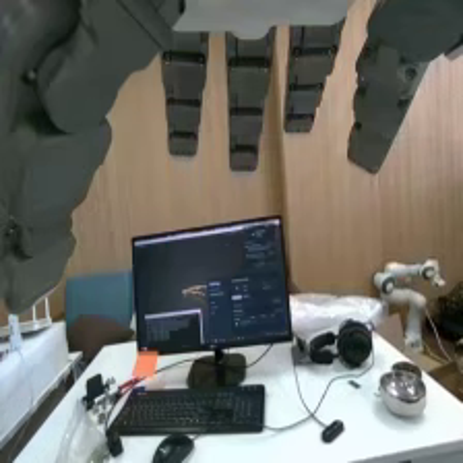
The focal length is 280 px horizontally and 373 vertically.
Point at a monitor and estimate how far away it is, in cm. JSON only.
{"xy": [215, 288], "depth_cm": 98.7}
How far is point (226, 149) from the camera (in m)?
2.727
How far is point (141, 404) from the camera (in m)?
0.878
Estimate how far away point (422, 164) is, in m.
2.804
